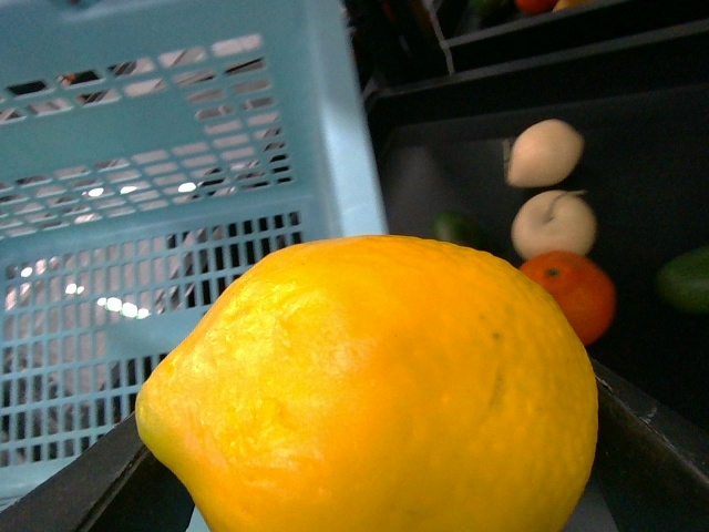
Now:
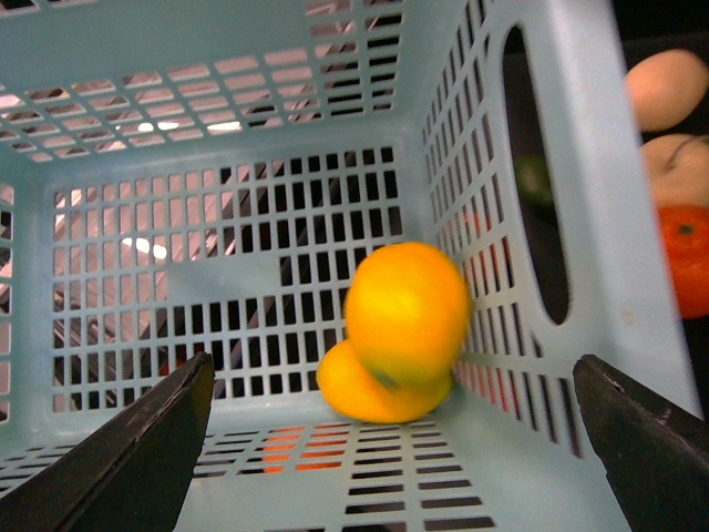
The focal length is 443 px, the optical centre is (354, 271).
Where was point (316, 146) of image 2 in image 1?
[233, 215]
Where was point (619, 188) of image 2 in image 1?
hidden
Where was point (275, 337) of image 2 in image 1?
hidden
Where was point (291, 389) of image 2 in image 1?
hidden
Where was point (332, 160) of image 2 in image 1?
[248, 226]
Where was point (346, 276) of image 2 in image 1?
hidden
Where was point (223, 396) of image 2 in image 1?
hidden
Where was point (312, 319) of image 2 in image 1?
hidden
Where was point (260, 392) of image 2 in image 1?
hidden
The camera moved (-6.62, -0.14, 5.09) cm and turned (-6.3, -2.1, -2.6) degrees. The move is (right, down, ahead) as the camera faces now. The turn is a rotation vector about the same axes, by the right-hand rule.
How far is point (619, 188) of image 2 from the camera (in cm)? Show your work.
Match in image 1: hidden, so can't triangulate
Estimated depth ≈ 12.6 cm
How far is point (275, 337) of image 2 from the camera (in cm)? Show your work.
Match in image 1: hidden, so can't triangulate
Estimated depth ≈ 33.0 cm
